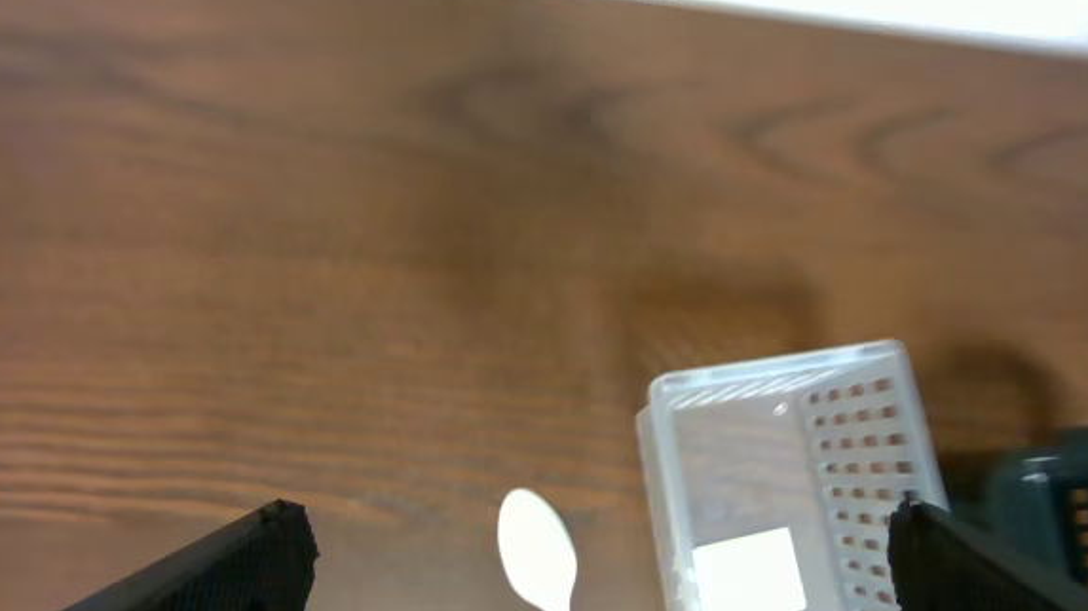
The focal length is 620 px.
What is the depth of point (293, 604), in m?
0.09
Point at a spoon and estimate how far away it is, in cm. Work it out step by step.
Position in the image: (538, 553)
Edge pixels: (511, 586), (576, 564)
Size in pixels = sqrt((576 - 511)**2 + (586 - 564)**2) = 69 px
Physical size ~ 3.6 cm
Depth = focal length * physical size / size in pixels = 620 * 3.6 / 69 = 32.3 cm
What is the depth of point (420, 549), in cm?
32.4
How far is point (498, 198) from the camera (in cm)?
37.7
